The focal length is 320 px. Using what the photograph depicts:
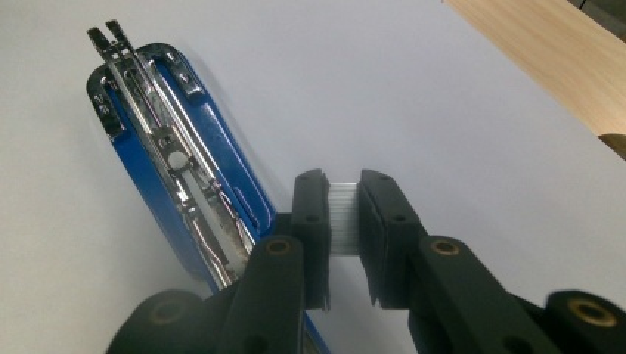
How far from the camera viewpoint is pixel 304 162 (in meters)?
0.173

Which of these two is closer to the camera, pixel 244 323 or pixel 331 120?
pixel 244 323

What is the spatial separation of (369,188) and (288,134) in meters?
0.096

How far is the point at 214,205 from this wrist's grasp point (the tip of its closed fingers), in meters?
0.053

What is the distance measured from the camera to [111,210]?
0.163 metres

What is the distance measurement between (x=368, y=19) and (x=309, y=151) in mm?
103

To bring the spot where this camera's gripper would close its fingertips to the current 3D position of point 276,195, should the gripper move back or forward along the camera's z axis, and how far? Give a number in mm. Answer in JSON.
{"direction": "forward", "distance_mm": 54}

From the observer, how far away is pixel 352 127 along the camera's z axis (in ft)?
0.593

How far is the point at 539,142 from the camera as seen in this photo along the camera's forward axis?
177 mm

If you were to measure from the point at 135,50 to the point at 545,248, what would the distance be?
22.6 centimetres

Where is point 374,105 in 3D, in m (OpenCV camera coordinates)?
(0.036, -0.041, 0.186)

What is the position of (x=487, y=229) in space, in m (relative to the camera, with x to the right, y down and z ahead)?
(0.088, 0.027, 0.160)

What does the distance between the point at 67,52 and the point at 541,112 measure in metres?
0.290

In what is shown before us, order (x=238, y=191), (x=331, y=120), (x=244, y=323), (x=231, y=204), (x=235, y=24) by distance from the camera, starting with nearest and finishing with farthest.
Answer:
1. (x=244, y=323)
2. (x=231, y=204)
3. (x=238, y=191)
4. (x=331, y=120)
5. (x=235, y=24)

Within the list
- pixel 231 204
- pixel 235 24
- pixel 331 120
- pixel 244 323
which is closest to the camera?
pixel 244 323

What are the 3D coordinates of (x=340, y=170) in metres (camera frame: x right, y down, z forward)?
(0.015, -0.003, 0.171)

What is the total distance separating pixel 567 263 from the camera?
0.504ft

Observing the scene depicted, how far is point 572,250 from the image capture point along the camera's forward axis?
156mm

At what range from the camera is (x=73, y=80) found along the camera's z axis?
0.193 meters

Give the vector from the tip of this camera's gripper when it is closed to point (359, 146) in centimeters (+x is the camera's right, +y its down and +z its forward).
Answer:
(1.7, -2.3, 6.4)

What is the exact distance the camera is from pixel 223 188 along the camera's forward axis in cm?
13.5

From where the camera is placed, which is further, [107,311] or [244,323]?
[107,311]

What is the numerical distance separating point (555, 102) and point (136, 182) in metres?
0.237

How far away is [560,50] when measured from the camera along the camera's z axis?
0.228m

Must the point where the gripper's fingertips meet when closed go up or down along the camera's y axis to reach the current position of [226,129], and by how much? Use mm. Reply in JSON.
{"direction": "up", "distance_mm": 32}

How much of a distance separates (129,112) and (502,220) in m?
0.194

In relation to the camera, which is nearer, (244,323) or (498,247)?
(244,323)
